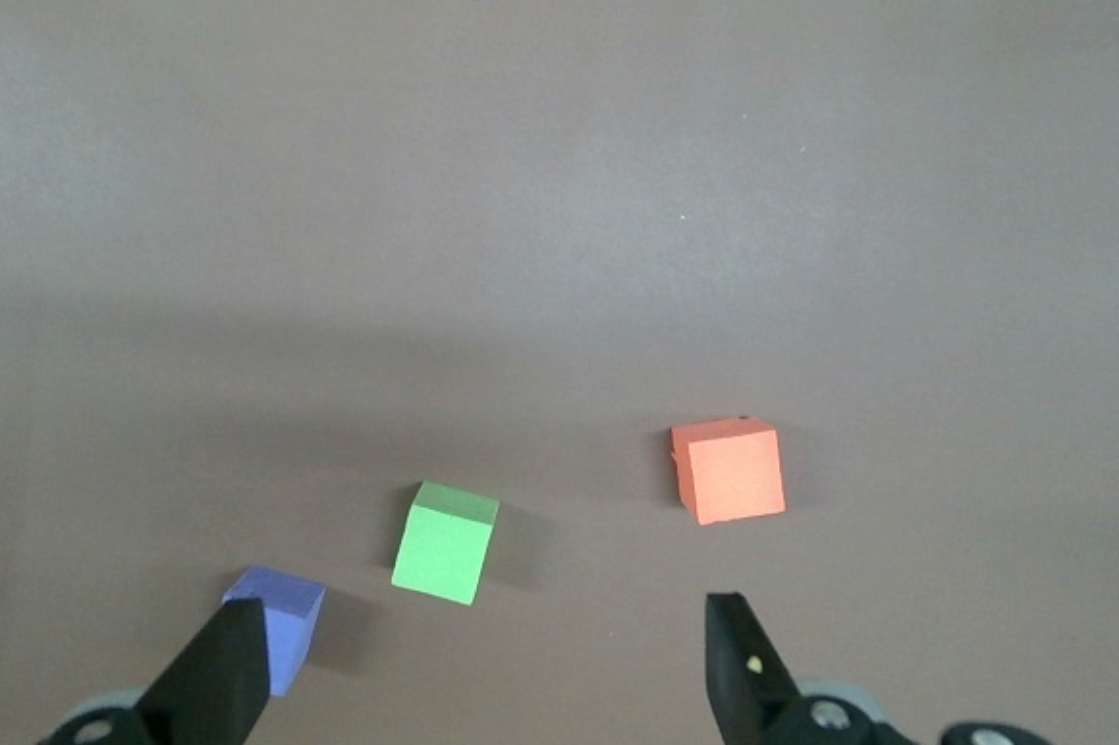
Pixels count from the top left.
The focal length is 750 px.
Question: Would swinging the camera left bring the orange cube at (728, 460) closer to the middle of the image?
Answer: No

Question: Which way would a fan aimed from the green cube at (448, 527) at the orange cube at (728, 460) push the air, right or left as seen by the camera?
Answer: Right

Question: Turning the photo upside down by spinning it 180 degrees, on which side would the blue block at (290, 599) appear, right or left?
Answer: Right

